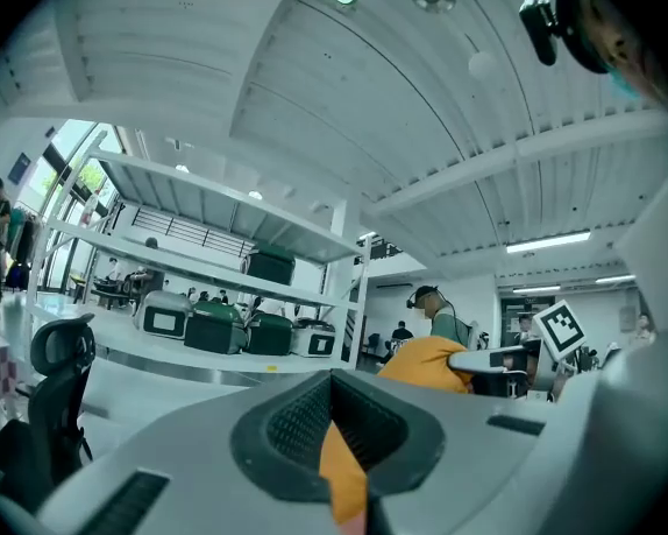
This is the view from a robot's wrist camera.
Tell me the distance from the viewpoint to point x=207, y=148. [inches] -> 48.0 in
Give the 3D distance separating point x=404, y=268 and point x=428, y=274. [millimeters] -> 741 mm
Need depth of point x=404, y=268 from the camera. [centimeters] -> 394.3 cm
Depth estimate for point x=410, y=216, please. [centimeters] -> 242.7 cm
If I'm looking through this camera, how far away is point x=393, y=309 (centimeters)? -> 496.2 cm
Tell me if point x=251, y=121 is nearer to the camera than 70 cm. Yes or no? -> No
